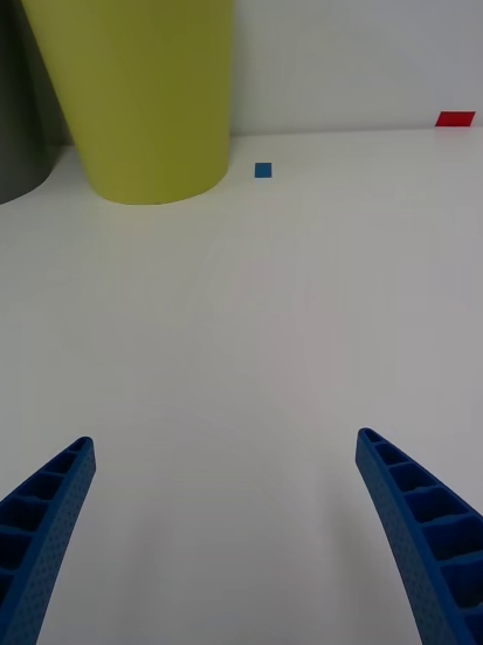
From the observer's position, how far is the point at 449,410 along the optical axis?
0.27 metres

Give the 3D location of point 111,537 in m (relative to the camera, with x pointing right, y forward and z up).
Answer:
(-0.061, 0.215, -0.102)

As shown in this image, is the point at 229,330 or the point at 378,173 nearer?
the point at 229,330

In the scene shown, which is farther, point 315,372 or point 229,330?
point 229,330

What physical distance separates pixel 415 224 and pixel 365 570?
310 millimetres

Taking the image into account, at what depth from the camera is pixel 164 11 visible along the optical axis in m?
0.34

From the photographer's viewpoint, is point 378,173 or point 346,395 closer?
point 346,395

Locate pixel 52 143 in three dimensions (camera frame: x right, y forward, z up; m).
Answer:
(-0.249, 0.589, 0.236)

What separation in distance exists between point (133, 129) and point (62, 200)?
125 millimetres

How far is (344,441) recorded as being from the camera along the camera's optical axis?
252mm

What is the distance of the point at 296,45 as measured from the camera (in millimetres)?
513

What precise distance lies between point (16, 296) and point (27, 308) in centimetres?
2.1

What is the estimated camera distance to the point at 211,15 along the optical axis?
370 mm

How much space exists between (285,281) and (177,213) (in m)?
0.15

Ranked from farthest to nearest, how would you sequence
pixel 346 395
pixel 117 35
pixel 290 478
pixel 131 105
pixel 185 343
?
1. pixel 131 105
2. pixel 117 35
3. pixel 185 343
4. pixel 346 395
5. pixel 290 478

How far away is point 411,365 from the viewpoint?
0.960 feet

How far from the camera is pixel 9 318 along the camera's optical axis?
335 millimetres

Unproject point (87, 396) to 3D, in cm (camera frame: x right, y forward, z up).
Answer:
(-9.5, 27.9, -4.5)

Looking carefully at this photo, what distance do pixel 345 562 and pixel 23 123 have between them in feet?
1.59

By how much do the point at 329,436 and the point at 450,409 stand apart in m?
0.07

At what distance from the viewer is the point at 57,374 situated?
293 mm

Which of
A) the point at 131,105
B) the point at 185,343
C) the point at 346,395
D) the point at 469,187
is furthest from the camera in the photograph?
the point at 469,187

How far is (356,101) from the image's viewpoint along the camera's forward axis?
1.845 feet
